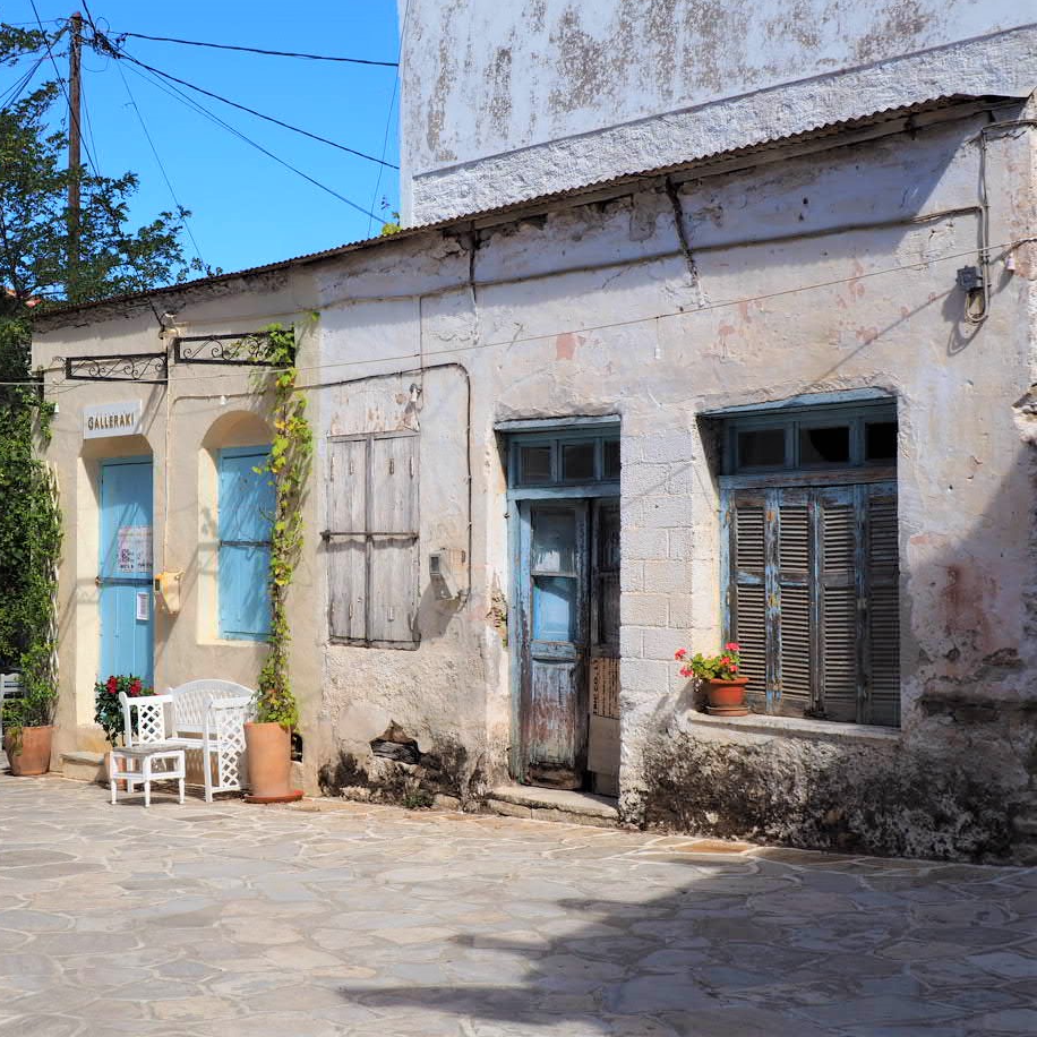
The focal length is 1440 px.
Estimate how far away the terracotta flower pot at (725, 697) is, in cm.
866.4
